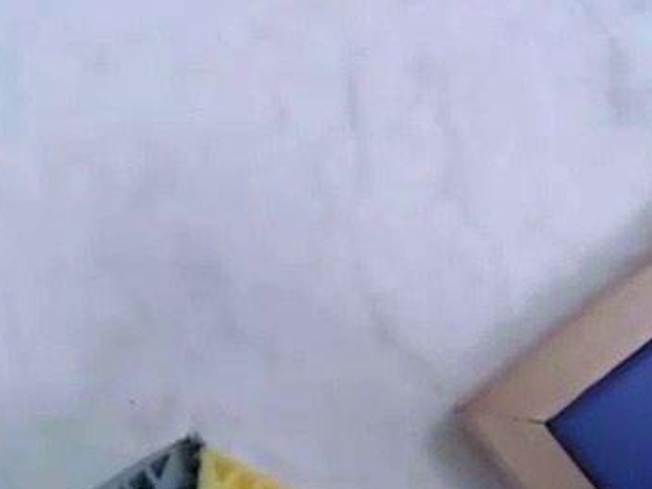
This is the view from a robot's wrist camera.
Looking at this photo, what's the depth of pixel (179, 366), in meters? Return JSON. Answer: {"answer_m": 0.145}
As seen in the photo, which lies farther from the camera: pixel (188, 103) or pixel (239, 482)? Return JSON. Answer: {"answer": "pixel (188, 103)"}
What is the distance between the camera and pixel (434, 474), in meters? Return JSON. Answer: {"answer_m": 0.142}
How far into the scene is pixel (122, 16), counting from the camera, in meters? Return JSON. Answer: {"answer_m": 0.157}
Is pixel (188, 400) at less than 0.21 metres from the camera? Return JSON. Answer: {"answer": true}
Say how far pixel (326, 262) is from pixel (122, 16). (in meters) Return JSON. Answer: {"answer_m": 0.059}
